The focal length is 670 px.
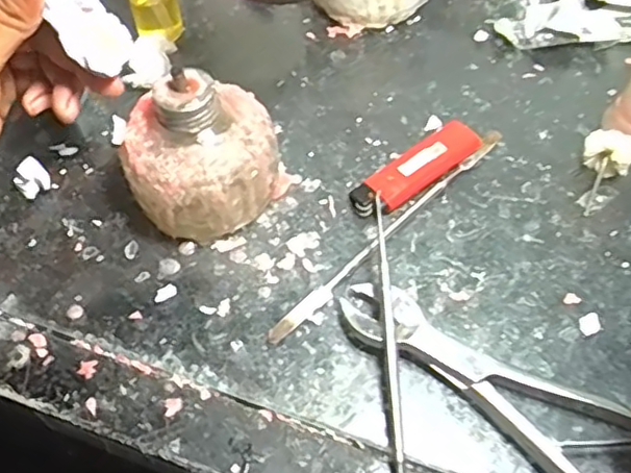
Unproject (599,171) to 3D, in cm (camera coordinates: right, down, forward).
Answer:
(15.1, -3.5, 35.7)

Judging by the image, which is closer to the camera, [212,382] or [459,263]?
[212,382]

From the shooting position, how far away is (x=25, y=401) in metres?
0.30

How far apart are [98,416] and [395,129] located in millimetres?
218

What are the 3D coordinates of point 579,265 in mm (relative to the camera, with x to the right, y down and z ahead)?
(130, 14, 331)

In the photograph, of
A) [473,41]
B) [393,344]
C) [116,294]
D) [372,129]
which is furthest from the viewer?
[473,41]

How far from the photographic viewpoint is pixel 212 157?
0.31 metres

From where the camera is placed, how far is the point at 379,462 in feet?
0.93

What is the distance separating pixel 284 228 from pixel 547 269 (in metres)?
0.13

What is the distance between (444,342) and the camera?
0.30 metres

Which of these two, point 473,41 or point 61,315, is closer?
point 61,315

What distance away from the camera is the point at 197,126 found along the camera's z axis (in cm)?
30.7

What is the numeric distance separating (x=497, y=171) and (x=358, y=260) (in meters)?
0.10

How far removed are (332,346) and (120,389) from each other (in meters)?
0.10

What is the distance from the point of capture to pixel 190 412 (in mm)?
295

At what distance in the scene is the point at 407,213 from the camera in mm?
344

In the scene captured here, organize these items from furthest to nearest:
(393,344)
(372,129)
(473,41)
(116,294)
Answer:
1. (473,41)
2. (372,129)
3. (116,294)
4. (393,344)

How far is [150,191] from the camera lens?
314 millimetres

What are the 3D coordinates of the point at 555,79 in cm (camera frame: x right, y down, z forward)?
(14.3, -9.4, 40.1)

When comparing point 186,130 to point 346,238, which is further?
point 346,238

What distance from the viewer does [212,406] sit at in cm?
29.7

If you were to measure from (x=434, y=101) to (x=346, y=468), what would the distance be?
0.715ft

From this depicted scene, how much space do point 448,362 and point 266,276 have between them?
9.7cm
